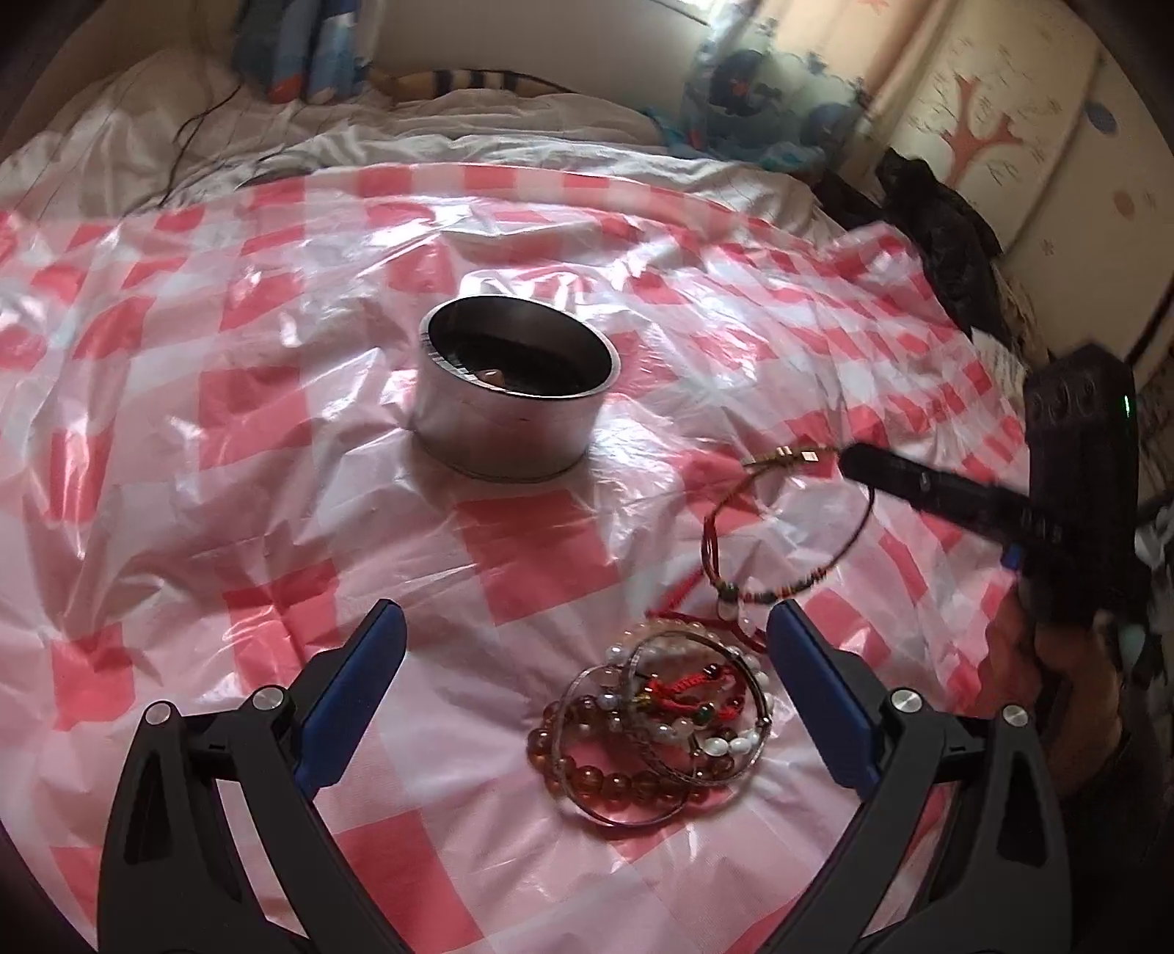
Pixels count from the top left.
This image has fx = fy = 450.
The physical width of the round metal tin at column 514, row 401 comes out to 3.3 inches.
The round metal tin at column 514, row 401 lies at roughly 7.0 inches from the camera.
